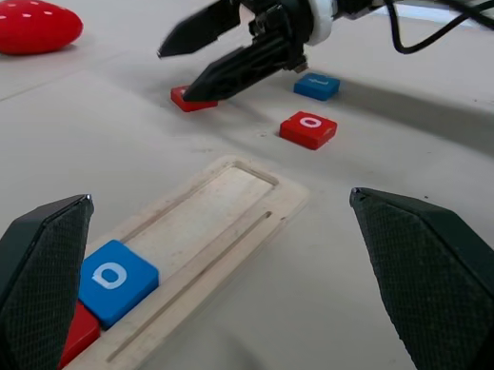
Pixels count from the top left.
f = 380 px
the block at pixel (117, 279) real width - 2.9 cm
